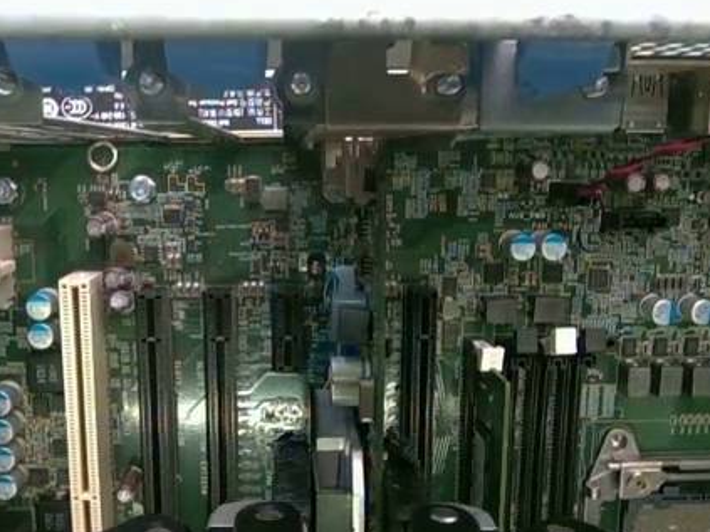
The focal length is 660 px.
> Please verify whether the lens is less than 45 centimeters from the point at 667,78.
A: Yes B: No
A
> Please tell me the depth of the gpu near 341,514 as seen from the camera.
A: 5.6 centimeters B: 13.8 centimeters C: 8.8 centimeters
B
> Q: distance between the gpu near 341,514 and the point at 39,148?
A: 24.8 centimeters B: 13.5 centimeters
B
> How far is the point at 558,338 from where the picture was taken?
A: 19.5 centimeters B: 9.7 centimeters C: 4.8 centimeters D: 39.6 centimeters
A
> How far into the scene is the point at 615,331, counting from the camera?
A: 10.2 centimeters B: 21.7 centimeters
B
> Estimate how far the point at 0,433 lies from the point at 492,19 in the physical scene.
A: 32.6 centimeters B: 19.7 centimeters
B
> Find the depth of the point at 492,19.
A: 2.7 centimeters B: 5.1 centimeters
B
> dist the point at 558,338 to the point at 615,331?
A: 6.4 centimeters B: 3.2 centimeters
B
